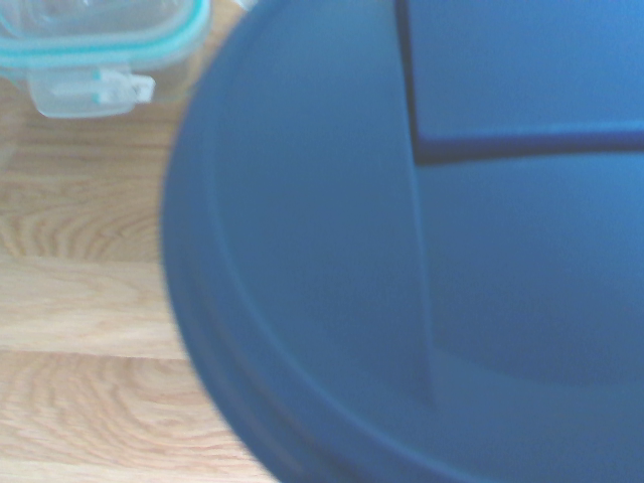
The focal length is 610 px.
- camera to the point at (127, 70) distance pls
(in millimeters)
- about 305 mm
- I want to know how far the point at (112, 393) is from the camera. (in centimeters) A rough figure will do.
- about 29 cm
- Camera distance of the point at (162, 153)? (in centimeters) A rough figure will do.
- about 35 cm
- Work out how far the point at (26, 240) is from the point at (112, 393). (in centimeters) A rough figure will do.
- about 10 cm
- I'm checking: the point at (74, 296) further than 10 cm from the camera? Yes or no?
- yes
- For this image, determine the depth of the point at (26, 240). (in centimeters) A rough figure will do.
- about 32 cm
